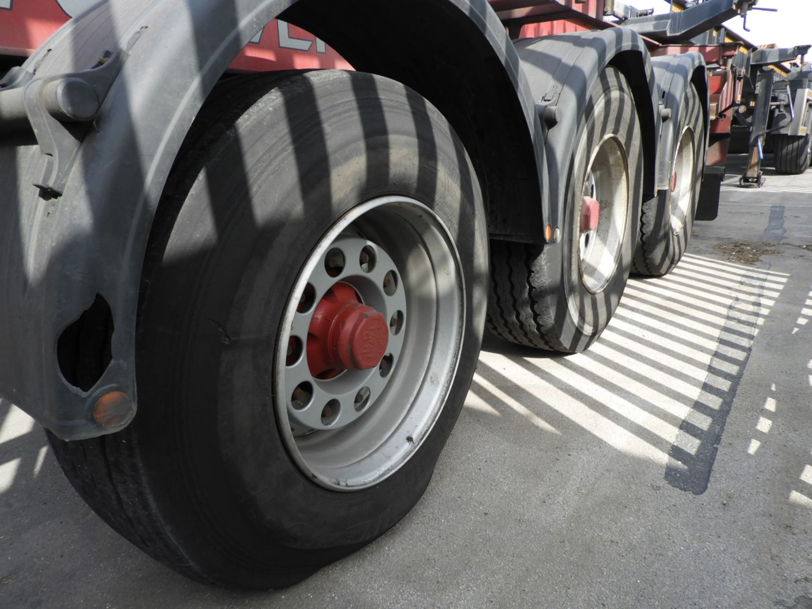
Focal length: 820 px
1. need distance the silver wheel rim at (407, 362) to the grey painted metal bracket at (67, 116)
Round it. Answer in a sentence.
My estimate is 1.0 m.
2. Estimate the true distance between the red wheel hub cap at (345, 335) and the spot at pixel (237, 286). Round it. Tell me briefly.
Best guess: 0.3 m.
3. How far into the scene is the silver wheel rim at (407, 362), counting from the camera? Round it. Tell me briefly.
2.0 m, roughly.
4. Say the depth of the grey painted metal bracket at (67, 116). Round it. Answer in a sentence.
I'd say 1.2 m.
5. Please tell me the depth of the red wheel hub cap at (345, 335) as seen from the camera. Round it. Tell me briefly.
Looks like 1.7 m.
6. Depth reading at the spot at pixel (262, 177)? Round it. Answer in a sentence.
It's 1.4 m away.
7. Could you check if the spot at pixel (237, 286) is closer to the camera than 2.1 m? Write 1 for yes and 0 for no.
1
